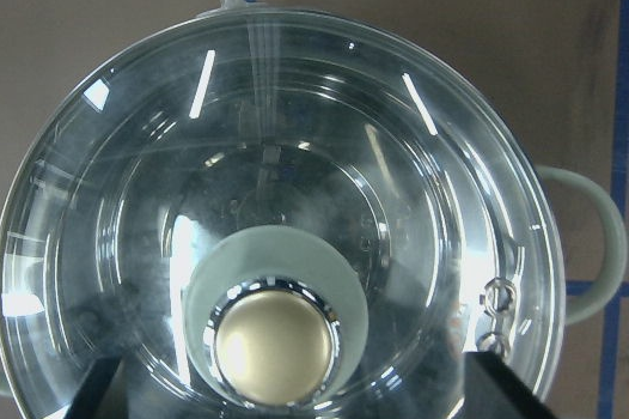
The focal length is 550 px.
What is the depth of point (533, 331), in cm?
22.2
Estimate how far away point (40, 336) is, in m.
0.245
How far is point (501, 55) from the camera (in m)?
0.355
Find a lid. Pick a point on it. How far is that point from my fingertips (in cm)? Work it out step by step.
Where the fingertips would meet: at (290, 365), depth ~ 16.0 cm
Lid: at (266, 281), depth ~ 17.1 cm
Ahead = object depth - fingertip depth = 17.1 - 16.0 = 1.1 cm
Right of the fingertips ~ -0.7 cm
Down from the fingertips ~ -2.2 cm
Distance = sqrt(ahead**2 + right**2 + down**2) = sqrt(1.1**2 + (-0.7)**2 + (-2.2)**2) = 2.6 cm
